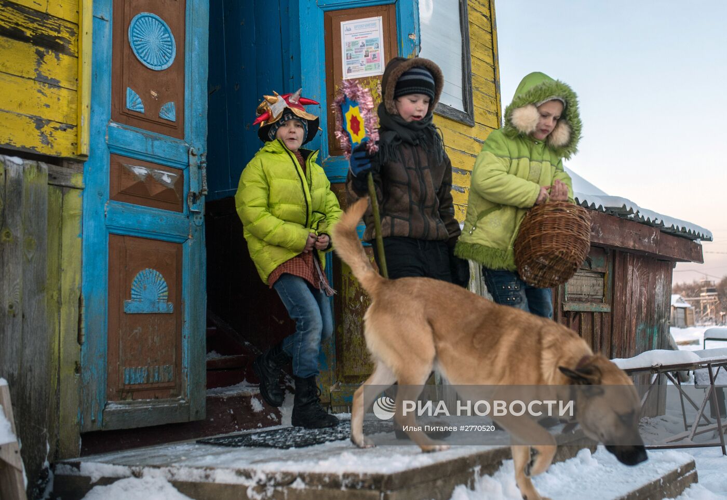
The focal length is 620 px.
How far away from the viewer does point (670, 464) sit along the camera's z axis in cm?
376

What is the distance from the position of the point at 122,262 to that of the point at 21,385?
3.01 feet

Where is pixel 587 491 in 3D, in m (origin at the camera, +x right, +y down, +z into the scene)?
(1.09, 1.18, 3.03)

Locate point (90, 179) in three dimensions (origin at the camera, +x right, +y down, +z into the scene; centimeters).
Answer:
(-161, -42, 366)

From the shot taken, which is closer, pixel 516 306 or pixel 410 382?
pixel 410 382

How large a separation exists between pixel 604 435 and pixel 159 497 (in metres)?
1.94

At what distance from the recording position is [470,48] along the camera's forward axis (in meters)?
6.73

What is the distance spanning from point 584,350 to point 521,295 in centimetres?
112

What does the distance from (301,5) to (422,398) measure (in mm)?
3258

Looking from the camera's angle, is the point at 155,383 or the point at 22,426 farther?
the point at 155,383

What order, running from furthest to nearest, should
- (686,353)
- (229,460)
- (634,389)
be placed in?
(686,353)
(229,460)
(634,389)

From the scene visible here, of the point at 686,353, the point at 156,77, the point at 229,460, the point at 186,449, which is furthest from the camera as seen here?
the point at 686,353

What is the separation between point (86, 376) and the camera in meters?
3.50

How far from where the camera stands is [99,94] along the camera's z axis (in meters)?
3.76

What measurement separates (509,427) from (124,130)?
9.40 feet

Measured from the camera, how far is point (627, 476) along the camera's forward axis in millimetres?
3385

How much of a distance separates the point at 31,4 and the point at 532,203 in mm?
3038

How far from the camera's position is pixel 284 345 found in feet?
13.4

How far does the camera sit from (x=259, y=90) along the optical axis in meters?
5.60

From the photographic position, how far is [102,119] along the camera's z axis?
376 centimetres

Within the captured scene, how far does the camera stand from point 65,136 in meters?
3.56

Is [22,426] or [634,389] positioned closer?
[634,389]

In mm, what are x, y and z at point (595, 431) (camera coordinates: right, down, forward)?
(923, 723, 2475)
